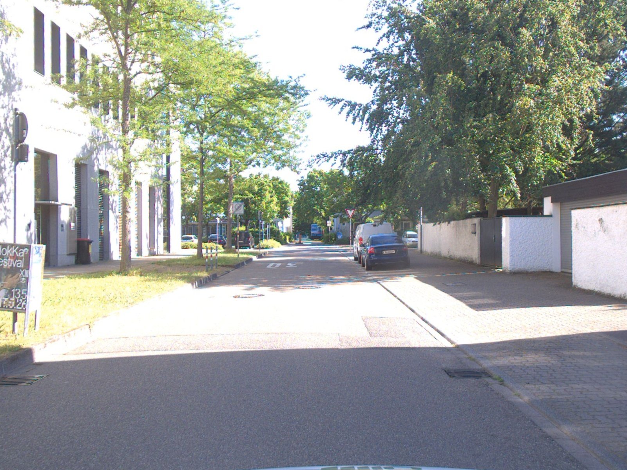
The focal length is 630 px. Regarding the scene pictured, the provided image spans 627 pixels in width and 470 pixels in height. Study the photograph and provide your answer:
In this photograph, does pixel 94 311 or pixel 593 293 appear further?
pixel 593 293

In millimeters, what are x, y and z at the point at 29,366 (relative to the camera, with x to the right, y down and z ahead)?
(-3466, 1525, 7878)

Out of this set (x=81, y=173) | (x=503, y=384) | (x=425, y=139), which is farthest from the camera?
(x=81, y=173)

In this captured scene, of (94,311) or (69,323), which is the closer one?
(69,323)

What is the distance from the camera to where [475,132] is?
2294 centimetres

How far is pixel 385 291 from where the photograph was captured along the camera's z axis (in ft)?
55.4

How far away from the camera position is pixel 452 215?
30.6m

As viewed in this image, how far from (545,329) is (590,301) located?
142 inches

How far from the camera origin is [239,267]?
29450 millimetres

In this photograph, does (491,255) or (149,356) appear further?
(491,255)

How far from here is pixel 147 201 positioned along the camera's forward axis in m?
38.8

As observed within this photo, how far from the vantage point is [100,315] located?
36.7ft

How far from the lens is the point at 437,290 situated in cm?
1636

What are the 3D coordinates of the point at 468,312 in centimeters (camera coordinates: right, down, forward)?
(294, 140, 1188)

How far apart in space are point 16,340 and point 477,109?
20.1m

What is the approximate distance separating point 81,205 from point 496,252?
59.5 feet

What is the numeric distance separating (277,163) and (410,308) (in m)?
32.9

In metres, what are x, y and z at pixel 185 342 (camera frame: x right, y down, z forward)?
(-1.81, 1.46, 9.08)

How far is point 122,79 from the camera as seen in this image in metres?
21.1

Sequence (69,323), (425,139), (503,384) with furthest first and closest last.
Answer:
(425,139) → (69,323) → (503,384)

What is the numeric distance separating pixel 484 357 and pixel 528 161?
15.2 meters

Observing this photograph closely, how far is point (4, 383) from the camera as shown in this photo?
7052 mm

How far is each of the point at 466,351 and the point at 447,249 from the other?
2328cm
